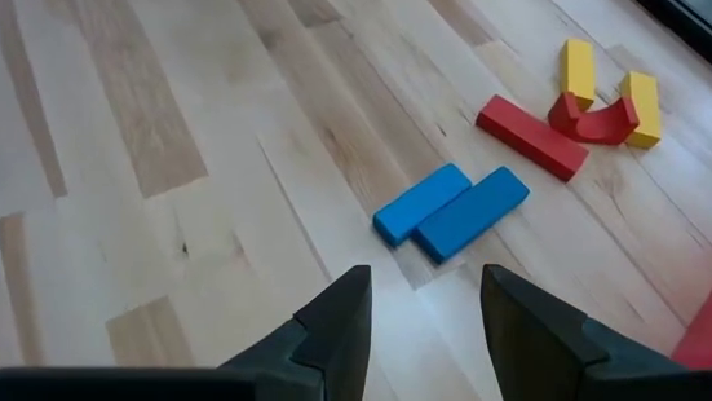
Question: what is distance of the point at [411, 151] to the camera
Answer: The camera is 33.5 cm from the point at [411, 151].

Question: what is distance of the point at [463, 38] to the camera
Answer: The camera is 40.6 cm from the point at [463, 38].

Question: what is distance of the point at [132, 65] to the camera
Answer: The camera is 36.4 cm from the point at [132, 65].

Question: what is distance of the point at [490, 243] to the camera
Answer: The camera is 29.7 cm from the point at [490, 243].

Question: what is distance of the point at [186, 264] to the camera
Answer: The camera is 28.0 cm from the point at [186, 264].

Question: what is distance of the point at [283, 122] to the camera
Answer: The camera is 34.3 cm from the point at [283, 122].

